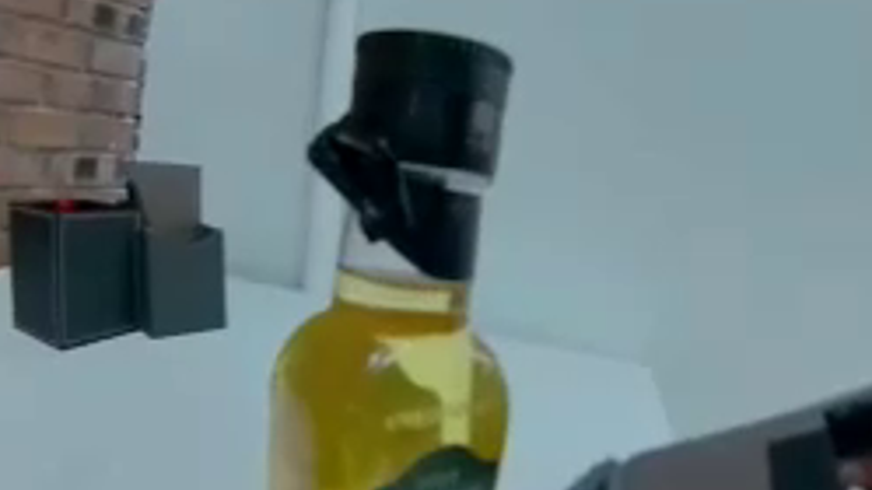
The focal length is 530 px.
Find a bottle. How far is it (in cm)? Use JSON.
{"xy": [386, 470], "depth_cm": 9.6}
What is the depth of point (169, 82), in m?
0.75
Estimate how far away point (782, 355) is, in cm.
51.3
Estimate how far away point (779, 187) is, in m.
0.49
